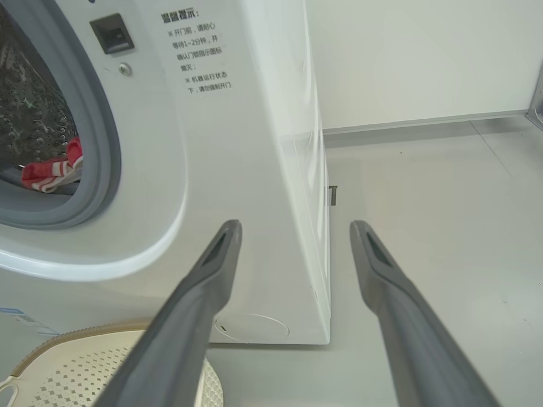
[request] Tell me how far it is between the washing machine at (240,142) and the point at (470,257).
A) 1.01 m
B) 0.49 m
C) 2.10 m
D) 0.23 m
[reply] B) 0.49 m
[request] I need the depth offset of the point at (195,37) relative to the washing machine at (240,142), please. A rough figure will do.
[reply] -0.04 m
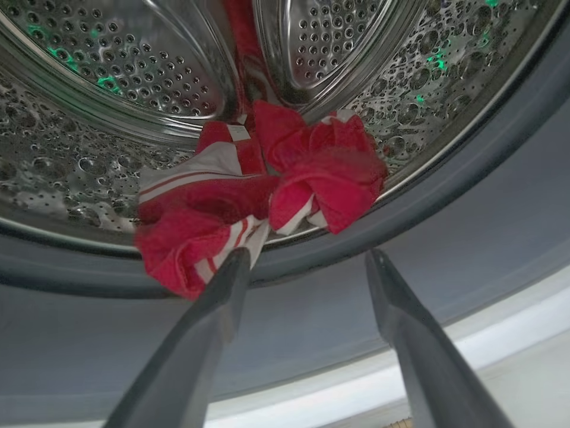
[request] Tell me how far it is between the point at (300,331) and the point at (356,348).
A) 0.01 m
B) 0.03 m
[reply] B) 0.03 m
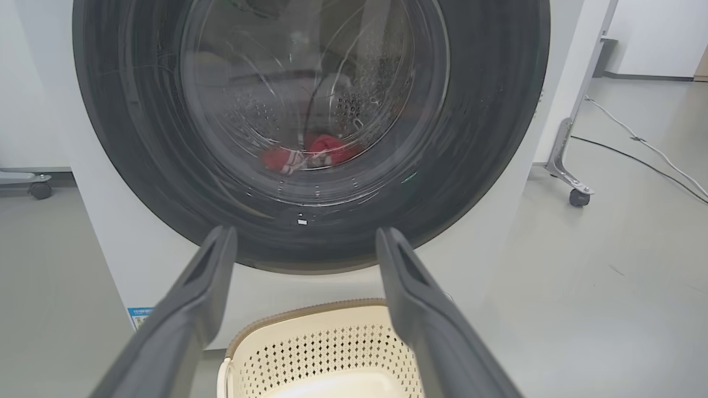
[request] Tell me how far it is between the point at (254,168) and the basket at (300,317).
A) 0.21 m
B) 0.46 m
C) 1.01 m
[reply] A) 0.21 m
